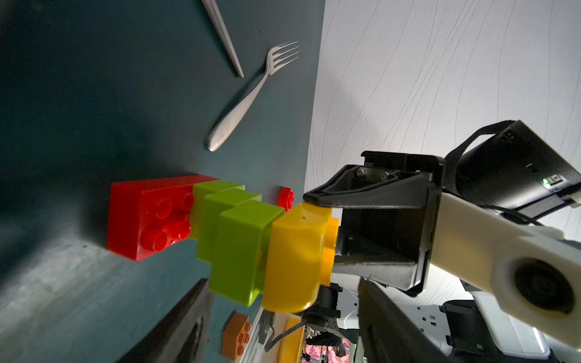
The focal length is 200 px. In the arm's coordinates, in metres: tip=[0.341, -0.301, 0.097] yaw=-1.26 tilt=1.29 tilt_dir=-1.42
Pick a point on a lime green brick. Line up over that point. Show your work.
Lime green brick: at (245, 224)
Going straight down, the gripper lands at: (140, 245)
Error right in the image: about 0.002 m
Error up in the image: about 0.035 m
Image right, in the arm's axes = (cos(yaw), sin(yaw)) = (cos(-1.26), sin(-1.26)) = (0.306, -0.952)
Image up, in the arm's axes = (-sin(yaw), cos(yaw)) = (0.952, 0.306)
Move = error right * image right + error up * image up = 0.002 * (0.306, -0.952) + 0.035 * (0.952, 0.306) = (0.034, 0.009) m
New position = tip + move = (0.341, -0.301) + (0.034, 0.009) = (0.375, -0.292) m
Length of the move = sqrt(0.034^2 + 0.009^2) = 0.035 m
Lined up before moving (within 0.02 m)? 0.035 >= 0.02, so no
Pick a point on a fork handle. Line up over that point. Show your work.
Fork handle: at (228, 122)
Going straight down, the gripper lands at: (140, 245)
Error right in the image: about 0.101 m
Error up in the image: about 0.030 m
Image right, in the arm's axes = (cos(yaw), sin(yaw)) = (cos(-1.26), sin(-1.26)) = (0.306, -0.952)
Image up, in the arm's axes = (-sin(yaw), cos(yaw)) = (0.952, 0.306)
Move = error right * image right + error up * image up = 0.101 * (0.306, -0.952) + 0.030 * (0.952, 0.306) = (0.059, -0.087) m
New position = tip + move = (0.341, -0.301) + (0.059, -0.087) = (0.400, -0.388) m
Length of the move = sqrt(0.059^2 + (-0.087)^2) = 0.105 m
Lined up before moving (within 0.02 m)? 0.105 >= 0.02, so no
